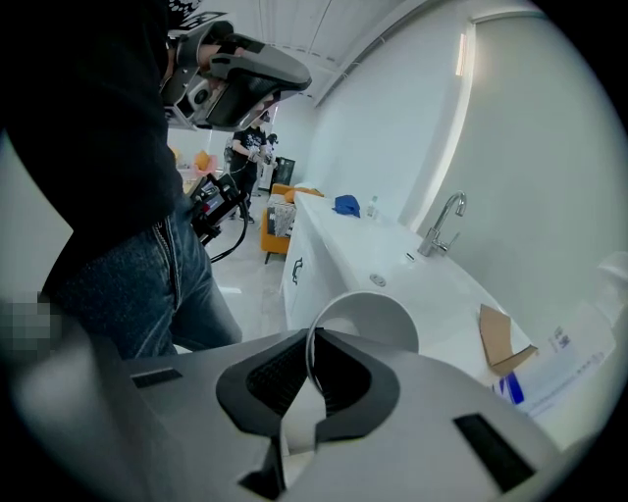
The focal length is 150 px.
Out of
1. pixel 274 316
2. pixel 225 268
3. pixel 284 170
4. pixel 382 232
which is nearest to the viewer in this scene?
pixel 382 232

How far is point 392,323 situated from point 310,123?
462.1 cm

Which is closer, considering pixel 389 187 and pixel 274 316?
pixel 389 187

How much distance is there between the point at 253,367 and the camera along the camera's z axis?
0.174 feet

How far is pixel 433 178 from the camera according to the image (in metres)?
0.600

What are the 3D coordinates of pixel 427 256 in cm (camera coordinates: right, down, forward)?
(43.9, -0.3, 48.7)

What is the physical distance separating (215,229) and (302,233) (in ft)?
1.488

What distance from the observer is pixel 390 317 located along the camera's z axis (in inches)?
4.32

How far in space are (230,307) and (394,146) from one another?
153.9 centimetres

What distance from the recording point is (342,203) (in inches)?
28.57

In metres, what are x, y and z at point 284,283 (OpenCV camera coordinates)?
(-0.211, 0.188, 1.002)

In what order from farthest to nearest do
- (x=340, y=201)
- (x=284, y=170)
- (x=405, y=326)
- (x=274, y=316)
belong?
1. (x=284, y=170)
2. (x=274, y=316)
3. (x=340, y=201)
4. (x=405, y=326)

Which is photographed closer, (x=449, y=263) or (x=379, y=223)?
(x=449, y=263)

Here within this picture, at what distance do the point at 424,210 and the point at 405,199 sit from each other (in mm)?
157

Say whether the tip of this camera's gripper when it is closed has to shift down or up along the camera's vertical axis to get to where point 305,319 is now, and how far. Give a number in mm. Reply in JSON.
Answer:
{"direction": "down", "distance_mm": 172}

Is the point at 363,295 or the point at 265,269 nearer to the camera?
the point at 363,295

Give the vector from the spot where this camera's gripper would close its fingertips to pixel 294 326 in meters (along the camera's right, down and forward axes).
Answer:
(-0.083, 0.267, 0.534)

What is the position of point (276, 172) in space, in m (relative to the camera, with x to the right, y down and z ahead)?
(-0.999, -2.235, 3.472)

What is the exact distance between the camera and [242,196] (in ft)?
0.749

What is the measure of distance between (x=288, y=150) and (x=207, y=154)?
2087 millimetres

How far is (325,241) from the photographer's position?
12.24 inches

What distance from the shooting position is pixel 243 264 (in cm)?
132.6

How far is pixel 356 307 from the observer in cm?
11.7

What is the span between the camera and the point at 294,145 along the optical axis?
329.1cm

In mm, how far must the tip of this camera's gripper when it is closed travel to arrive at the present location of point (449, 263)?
604

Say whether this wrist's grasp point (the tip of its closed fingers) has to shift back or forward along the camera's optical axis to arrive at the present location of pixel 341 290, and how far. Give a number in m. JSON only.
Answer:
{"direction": "forward", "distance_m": 0.112}

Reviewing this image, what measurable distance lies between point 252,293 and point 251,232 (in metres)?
1.011
